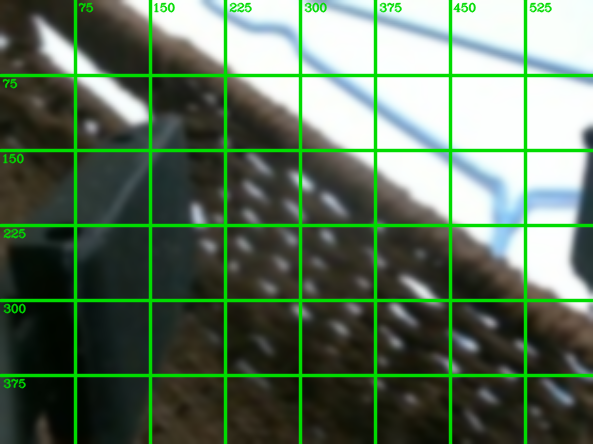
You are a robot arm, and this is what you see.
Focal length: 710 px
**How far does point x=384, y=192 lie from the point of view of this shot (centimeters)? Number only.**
15.6

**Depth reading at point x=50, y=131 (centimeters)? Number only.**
27.5

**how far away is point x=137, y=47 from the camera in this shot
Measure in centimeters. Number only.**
19.9

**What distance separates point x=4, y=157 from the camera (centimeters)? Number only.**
30.9

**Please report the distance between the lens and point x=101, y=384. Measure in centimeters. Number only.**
8.4

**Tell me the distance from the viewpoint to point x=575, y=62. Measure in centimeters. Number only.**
37.3

